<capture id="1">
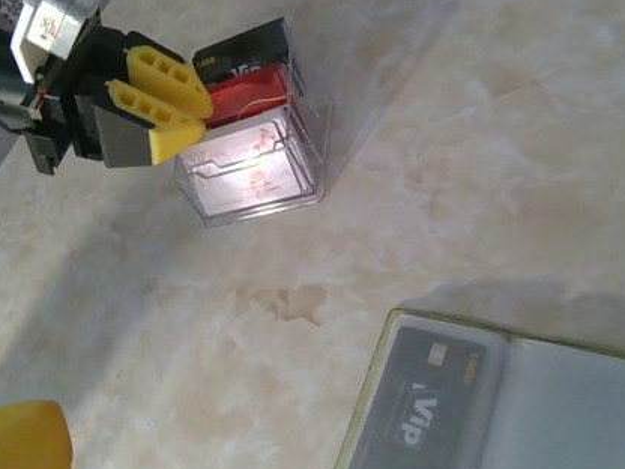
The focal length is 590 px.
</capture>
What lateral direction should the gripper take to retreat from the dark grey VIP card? Left
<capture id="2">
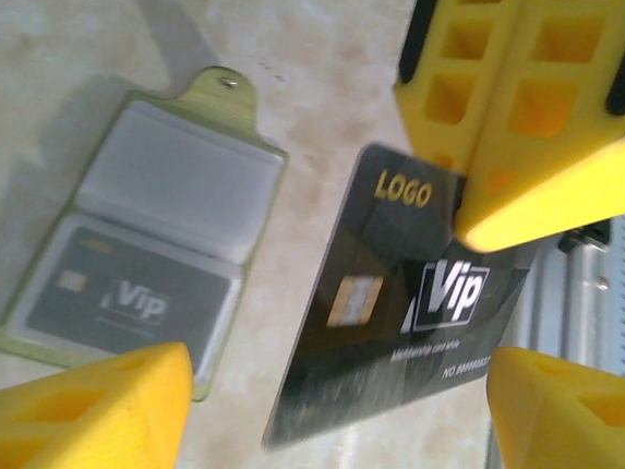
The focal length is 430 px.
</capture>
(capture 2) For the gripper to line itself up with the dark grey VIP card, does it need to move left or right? Left
